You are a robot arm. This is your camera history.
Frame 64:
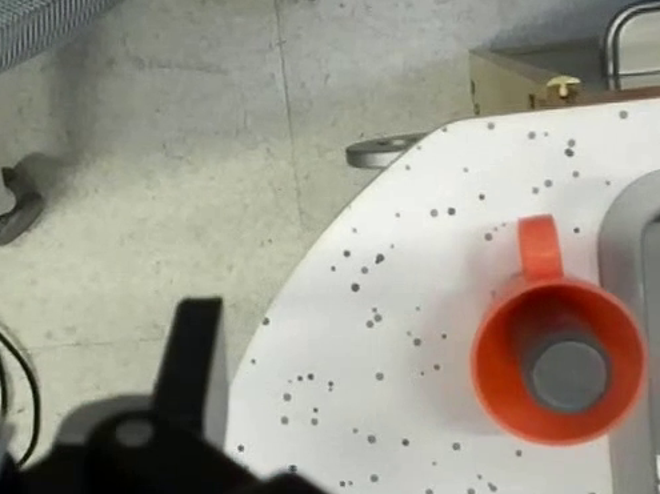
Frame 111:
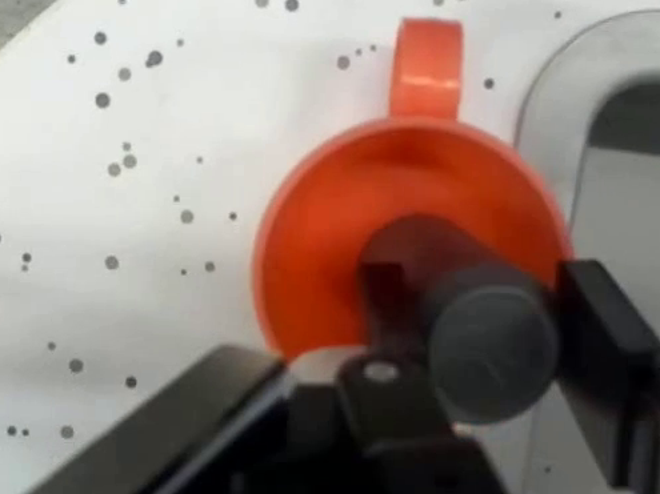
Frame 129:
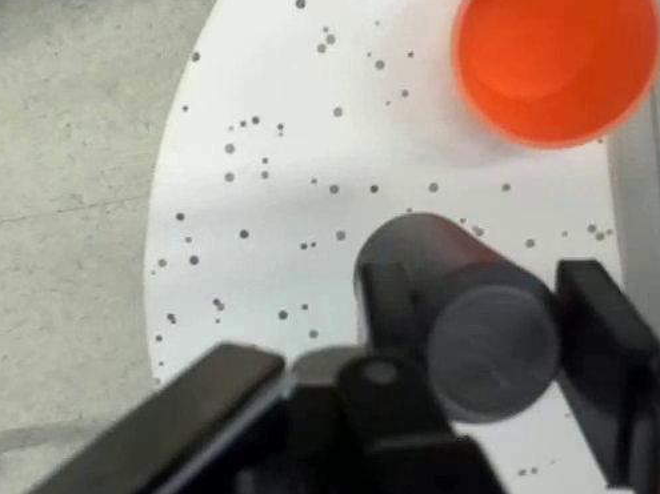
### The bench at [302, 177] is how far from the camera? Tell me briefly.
Looks like 0.313 m.

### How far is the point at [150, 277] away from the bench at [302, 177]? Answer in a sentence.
They're about 0.061 m apart.

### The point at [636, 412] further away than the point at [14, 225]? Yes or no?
No.

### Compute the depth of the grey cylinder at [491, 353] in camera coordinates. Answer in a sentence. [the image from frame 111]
That's 0.148 m.

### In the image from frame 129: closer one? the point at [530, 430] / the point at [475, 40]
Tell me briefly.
The point at [530, 430], by the look of it.

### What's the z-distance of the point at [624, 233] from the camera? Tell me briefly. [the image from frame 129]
Roughly 0.316 m from the viewpoint.

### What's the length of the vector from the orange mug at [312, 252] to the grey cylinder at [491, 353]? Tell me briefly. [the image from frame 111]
Roughly 0.044 m.

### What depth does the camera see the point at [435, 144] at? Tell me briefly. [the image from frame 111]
Roughly 0.173 m from the viewpoint.

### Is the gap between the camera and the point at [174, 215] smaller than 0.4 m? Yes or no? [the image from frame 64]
No.

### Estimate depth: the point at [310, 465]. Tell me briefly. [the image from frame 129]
About 0.109 m.

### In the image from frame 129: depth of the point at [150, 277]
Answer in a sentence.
The point at [150, 277] sits about 0.324 m away.

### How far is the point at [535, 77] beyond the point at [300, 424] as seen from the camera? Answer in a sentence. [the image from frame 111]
Depth difference is 0.081 m.

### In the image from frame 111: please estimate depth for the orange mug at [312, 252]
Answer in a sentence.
The depth is 0.180 m.

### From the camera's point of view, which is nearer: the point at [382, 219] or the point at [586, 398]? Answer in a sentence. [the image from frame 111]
That would be the point at [586, 398].

